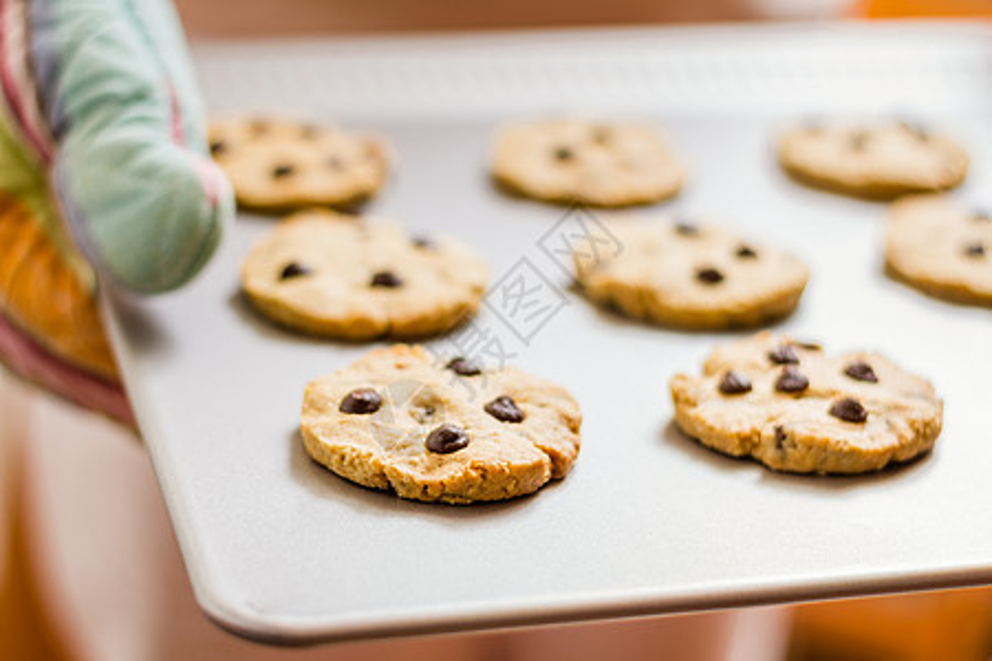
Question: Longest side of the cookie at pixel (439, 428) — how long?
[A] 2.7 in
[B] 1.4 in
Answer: A

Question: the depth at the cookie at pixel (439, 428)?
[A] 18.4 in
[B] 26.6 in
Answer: A

